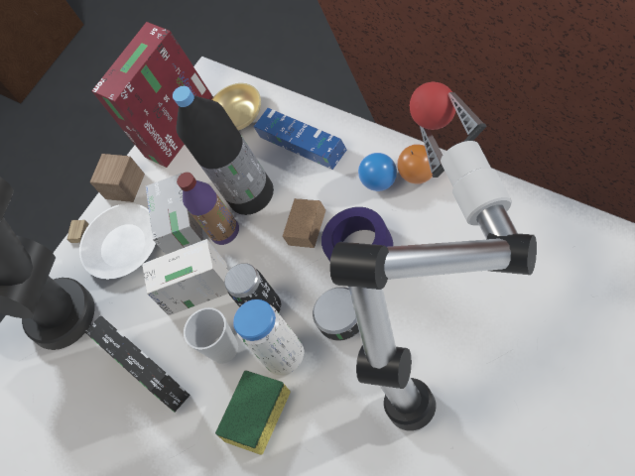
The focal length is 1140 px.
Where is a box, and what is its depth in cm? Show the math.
Location: (171, 216)
Opposite edges: (158, 182), (182, 248)
Size in the image = √((182 − 158)² + (248 − 182)²) = 70 px
Real size ≈ 13.2 cm
Distance from the camera = focal length × real size / size in the image = 1140 × 13.2 / 70 = 215.0 cm
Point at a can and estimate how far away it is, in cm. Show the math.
Location: (335, 314)
Opposite edges: (327, 290), (340, 340)
Size in the image = √((340 − 327)² + (340 − 290)²) = 52 px
Real size ≈ 8.7 cm
Distance from the camera = focal length × real size / size in the image = 1140 × 8.7 / 52 = 190.7 cm
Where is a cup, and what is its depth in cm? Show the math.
Location: (208, 332)
Opposite edges: (191, 315), (233, 357)
Size in the image = √((233 − 191)² + (357 − 315)²) = 59 px
Real size ≈ 10.0 cm
Distance from the camera = focal length × real size / size in the image = 1140 × 10.0 / 59 = 193.2 cm
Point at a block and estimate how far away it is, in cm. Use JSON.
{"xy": [76, 230], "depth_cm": 213.0}
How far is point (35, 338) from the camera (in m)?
2.01
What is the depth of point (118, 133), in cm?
321.9
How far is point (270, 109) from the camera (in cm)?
209.7
